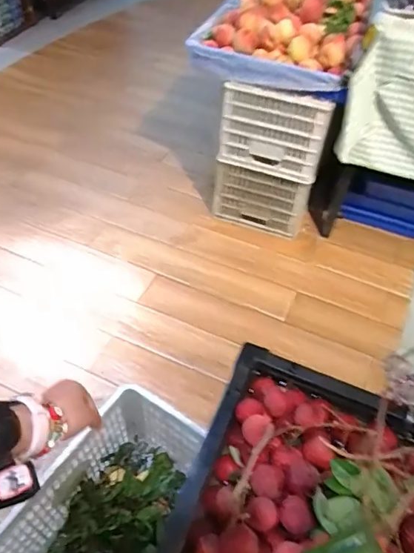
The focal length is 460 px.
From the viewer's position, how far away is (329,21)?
1.32 metres

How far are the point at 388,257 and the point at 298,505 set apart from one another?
1.28m

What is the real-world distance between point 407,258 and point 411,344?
0.30m

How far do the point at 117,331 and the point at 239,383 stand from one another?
0.91 meters

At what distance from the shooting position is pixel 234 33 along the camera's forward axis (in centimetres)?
128.3

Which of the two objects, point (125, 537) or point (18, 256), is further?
point (18, 256)

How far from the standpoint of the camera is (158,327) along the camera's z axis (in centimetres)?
143.1

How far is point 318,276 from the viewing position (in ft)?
5.14

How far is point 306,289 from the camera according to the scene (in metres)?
1.52

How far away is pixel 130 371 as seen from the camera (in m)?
1.35

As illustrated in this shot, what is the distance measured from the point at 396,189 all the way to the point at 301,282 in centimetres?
43.2

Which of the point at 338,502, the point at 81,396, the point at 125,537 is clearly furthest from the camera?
the point at 125,537

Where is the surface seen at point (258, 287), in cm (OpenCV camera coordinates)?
(17.2, 3.9, 155.1)

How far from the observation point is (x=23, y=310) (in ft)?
4.78

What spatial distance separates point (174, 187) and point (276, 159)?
51.9cm

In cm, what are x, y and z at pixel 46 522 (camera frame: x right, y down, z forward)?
(-35.1, 53.8, 98.3)

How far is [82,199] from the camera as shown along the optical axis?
1.75 metres

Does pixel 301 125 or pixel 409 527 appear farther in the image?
pixel 301 125

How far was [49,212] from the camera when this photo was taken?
5.488ft

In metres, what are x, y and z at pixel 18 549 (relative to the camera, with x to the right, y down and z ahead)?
(-0.391, 0.564, 0.929)

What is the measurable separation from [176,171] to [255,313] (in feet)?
2.31

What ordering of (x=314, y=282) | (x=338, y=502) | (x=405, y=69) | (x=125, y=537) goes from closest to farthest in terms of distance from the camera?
(x=338, y=502) → (x=125, y=537) → (x=405, y=69) → (x=314, y=282)

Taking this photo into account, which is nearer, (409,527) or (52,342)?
(409,527)
